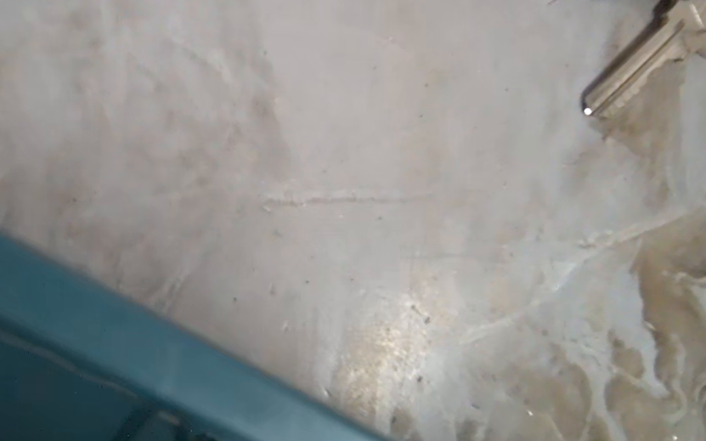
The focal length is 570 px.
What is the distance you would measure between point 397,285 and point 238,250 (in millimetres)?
35

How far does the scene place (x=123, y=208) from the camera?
0.334ft

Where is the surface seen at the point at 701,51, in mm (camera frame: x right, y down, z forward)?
(77, -36, 163)

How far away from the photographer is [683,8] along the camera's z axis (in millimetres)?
159

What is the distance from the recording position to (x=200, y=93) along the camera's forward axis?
10.9 centimetres

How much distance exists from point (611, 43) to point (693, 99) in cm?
2.6

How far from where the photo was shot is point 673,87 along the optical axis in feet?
0.525

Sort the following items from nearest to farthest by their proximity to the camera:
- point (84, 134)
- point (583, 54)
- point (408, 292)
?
point (84, 134), point (408, 292), point (583, 54)

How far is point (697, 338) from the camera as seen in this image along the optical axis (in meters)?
0.162

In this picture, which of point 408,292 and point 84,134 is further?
point 408,292

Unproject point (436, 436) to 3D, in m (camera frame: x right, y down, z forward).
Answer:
(0.016, 0.044, 0.131)

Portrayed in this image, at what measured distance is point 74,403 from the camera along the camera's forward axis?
92 millimetres

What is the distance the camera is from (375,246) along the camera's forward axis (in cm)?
12.5

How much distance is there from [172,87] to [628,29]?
0.350ft

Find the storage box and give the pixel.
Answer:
(12, 268)

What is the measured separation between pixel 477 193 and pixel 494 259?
1.4 cm

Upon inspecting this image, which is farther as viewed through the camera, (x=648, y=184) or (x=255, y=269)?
(x=648, y=184)

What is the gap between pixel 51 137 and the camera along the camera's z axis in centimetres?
9.6
